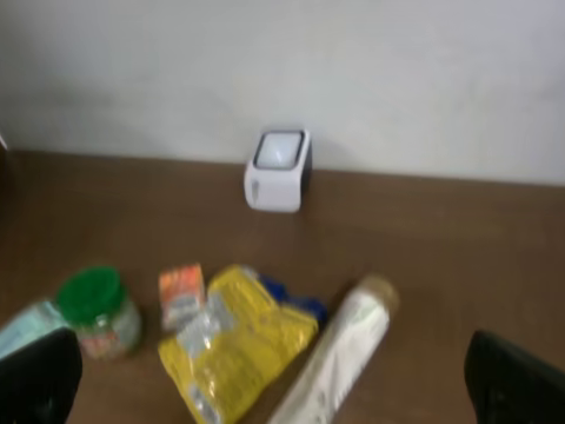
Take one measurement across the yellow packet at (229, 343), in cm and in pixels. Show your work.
True size ~ 13.7 cm
Opposite edges: (182, 396), (272, 298)
Size in pixels = sqrt((272 - 182)**2 + (396 - 298)**2) = 133 px
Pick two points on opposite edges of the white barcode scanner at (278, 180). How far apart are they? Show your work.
True size ~ 13.3 cm
Opposite edges: (278, 131), (278, 211)
Size in pixels = 211 - 131 = 80 px
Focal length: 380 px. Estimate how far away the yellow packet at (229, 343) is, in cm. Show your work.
Distance from the camera = focal length * true size / size in pixels = 380 * 13.7 / 133 = 39.1 cm
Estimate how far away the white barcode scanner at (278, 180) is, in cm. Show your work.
Distance from the camera = focal length * true size / size in pixels = 380 * 13.3 / 80 = 63.2 cm
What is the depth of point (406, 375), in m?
0.354
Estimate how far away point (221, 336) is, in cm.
37.6
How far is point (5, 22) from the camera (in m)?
0.763
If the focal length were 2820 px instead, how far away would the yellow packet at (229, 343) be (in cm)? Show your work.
Distance from the camera = focal length * true size / size in pixels = 2820 * 13.7 / 133 = 290.5 cm
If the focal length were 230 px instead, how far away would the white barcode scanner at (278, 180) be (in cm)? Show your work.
Distance from the camera = focal length * true size / size in pixels = 230 * 13.3 / 80 = 38.2 cm
